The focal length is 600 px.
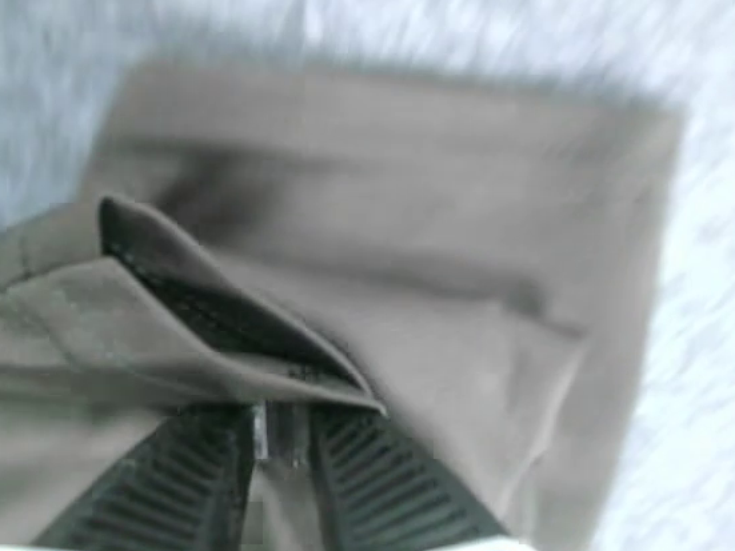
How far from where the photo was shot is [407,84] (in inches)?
5.08

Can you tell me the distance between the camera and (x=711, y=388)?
15.2 cm

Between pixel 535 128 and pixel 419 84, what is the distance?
0.03 meters

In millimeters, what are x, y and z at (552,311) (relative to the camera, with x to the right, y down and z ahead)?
(40, 8, 135)

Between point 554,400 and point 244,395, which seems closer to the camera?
point 244,395

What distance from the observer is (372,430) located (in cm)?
10.4

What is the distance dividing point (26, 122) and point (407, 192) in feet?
0.26

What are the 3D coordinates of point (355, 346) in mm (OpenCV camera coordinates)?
(-2, 14, 124)

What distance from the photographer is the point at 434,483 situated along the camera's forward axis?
0.09 meters

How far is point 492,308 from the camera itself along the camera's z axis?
0.433 ft

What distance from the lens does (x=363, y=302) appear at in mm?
127

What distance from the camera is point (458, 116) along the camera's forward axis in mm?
131

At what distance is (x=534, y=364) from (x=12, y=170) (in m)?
0.12

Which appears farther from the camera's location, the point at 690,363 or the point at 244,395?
the point at 690,363

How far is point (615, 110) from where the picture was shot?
5.35 inches

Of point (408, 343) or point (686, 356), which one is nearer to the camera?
point (408, 343)

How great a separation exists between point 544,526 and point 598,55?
0.11 m

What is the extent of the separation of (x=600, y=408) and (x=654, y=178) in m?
0.05

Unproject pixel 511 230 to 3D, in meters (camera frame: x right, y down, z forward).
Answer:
(0.031, -0.010, 0.131)

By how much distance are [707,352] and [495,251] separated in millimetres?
62

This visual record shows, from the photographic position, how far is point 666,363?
0.15m
